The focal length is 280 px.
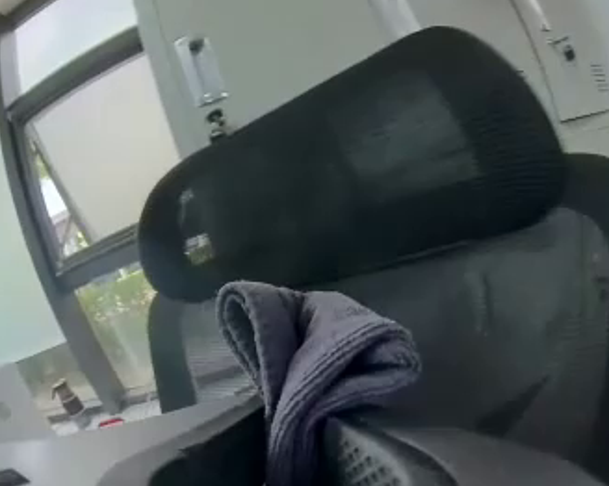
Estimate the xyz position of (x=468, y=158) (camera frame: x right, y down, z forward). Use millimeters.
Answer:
(104, -54, 163)

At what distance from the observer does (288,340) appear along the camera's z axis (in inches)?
3.88

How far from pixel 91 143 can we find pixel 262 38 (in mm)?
1209

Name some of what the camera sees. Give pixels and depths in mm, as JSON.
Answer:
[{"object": "grey cloth", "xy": [305, 371], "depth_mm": 86}]

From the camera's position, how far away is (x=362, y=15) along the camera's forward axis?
0.34 meters

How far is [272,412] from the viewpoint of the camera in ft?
0.29

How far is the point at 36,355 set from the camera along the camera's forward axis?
107.9cm

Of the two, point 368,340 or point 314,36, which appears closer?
point 368,340

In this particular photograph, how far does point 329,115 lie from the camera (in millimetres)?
227

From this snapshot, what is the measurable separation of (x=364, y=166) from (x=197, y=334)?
28.5cm

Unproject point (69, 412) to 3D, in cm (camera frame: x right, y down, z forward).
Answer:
(-113.2, 82.0, 96.9)

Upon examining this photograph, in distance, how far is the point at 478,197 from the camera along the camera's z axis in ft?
0.55

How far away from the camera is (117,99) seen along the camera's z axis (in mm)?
1065

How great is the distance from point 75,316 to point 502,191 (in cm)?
152.2

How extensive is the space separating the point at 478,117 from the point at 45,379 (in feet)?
6.56

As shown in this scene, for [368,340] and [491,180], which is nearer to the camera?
[368,340]

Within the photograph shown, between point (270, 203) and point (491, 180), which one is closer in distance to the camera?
point (491, 180)

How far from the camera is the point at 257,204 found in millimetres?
251
